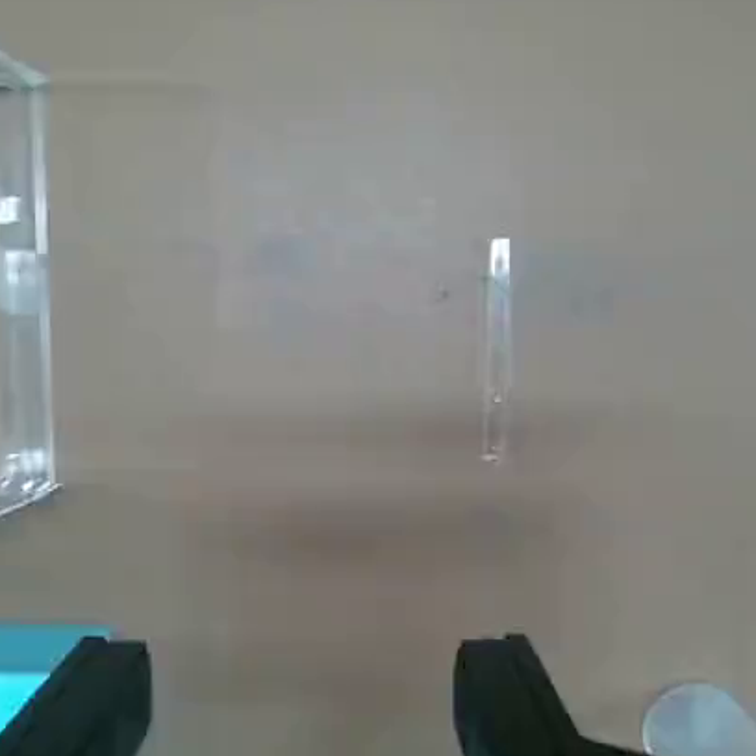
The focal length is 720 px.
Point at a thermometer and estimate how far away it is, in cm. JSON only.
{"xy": [495, 352], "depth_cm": 56.1}
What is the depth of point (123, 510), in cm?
58.4
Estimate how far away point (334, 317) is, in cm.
55.7
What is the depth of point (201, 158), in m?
0.538
